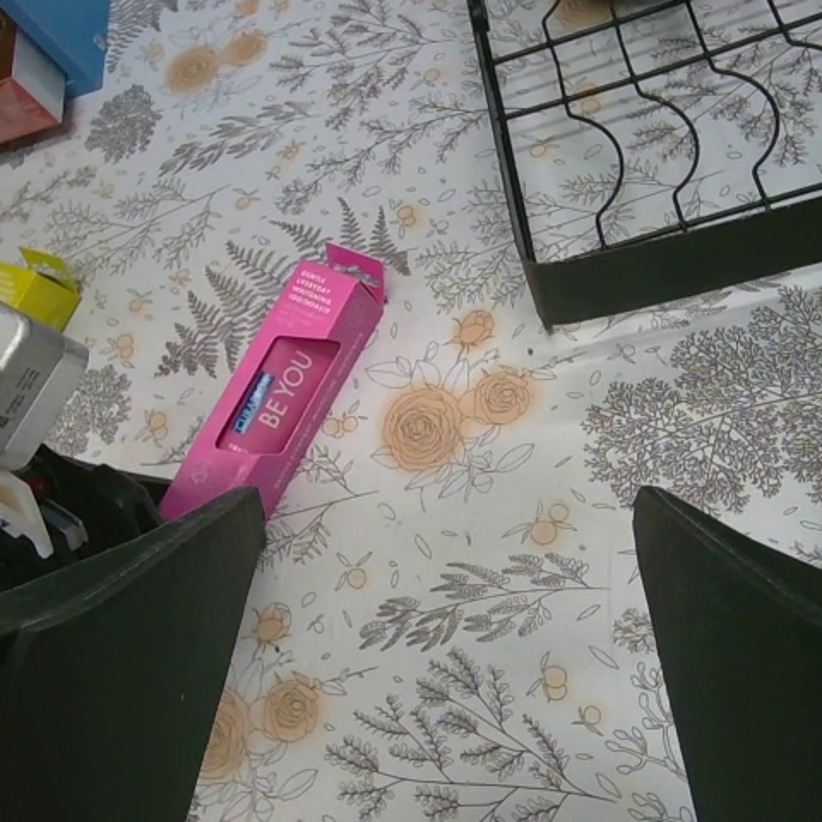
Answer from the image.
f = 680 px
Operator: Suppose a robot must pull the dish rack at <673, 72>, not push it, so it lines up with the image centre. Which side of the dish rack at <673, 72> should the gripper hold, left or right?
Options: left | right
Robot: left
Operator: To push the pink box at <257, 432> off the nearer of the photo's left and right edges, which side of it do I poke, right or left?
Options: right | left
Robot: right
